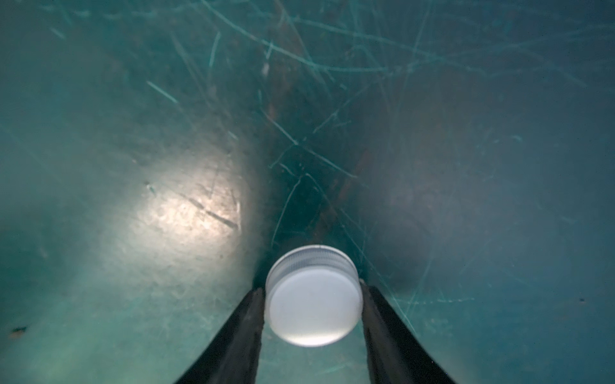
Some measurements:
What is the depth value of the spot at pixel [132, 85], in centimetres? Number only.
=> 7
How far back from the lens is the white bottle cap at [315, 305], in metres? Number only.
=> 0.08
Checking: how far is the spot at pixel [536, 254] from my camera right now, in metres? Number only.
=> 0.10
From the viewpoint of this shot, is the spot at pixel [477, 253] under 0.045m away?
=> no
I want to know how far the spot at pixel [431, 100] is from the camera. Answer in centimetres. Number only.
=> 8
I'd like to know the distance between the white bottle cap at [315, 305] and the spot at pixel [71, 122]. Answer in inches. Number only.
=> 4
